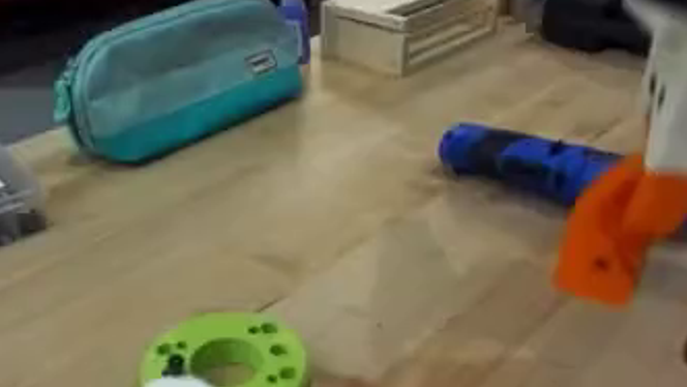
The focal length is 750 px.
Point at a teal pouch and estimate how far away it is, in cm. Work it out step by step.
Location: (178, 69)
Edge pixels: (153, 15), (204, 135)
Apparent size = sqrt((204 - 153)^2 + (135 - 15)^2) = 130 px
Actual size ≈ 10.2 cm
Distance = focal length * actual size / apparent size = 750 * 10.2 / 130 = 58.8 cm
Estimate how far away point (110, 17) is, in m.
1.589
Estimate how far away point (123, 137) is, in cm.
59.9
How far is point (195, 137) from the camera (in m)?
0.645
